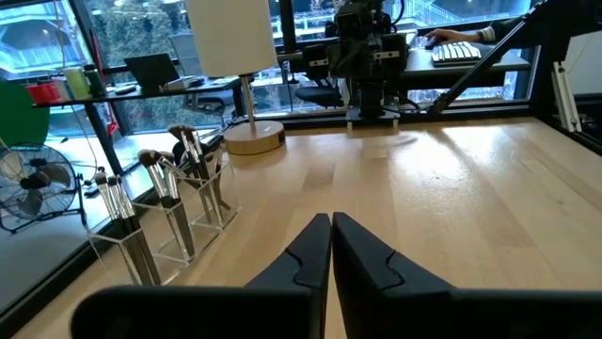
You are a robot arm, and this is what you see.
From the camera's viewpoint, the farther of point (79,113) and point (138,251) is point (79,113).
Point (491,139) is at a depth of 0.6 metres.
The distance between the camera and point (52,286) comes out to 0.3 metres.
Of point (76,184) and point (38,132), the shallower in depth is point (76,184).
The distance between the lens and point (12,232) is 2.1 metres.
